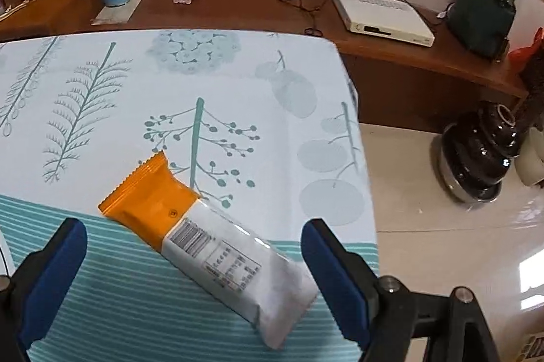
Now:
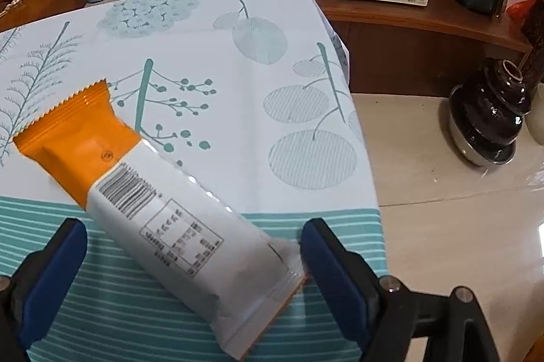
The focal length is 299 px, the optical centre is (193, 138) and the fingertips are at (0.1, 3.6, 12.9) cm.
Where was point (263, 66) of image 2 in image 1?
[297, 119]
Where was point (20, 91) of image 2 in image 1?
[70, 107]
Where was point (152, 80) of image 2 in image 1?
[204, 119]
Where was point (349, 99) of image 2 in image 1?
[362, 152]
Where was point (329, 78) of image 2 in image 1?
[349, 136]
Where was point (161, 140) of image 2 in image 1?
[215, 175]
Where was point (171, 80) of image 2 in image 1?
[221, 122]
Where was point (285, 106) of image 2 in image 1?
[314, 157]
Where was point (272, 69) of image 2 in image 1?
[305, 123]
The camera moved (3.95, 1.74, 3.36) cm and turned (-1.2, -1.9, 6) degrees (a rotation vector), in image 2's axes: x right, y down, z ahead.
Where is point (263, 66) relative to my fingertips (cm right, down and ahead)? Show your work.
In image 1: (297, 119)
Lens distortion: small
With the camera's turn undone = (297, 119) rotated by (1.2, 1.9, -6) degrees = (306, 101)
Shift in x = 306 - 263 = 43 px
Pixels from centre = 306 - 193 = 113 px
Depth = (focal length * move right - pixels from centre * move ahead) / shift = (299 * 3.95 - 113 * 3.36) / 43 = (1181.05 - 379.68) / 43 = 801.37 / 43 = 18.6 cm
Right of the camera: about 4.5 cm
Down from the camera: about -4.7 cm
Offset = (right, down, depth) - fingertips = (4.5, -4.7, 18.6) - (0.1, 3.6, 12.9) = (4.4, -8.3, 5.7) cm
Between the fingers? no
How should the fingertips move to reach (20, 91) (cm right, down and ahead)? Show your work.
In image 1: (70, 107)
Lens distortion: too large to triangulate
Depth: about 21.1 cm
Right of the camera: about -14.1 cm
Down from the camera: about -3.8 cm
Offset = (right, down, depth) - fingertips = (-14.1, -3.8, 21.1) - (0.1, 3.6, 12.9) = (-14.2, -7.4, 8.2) cm
Between the fingers? no
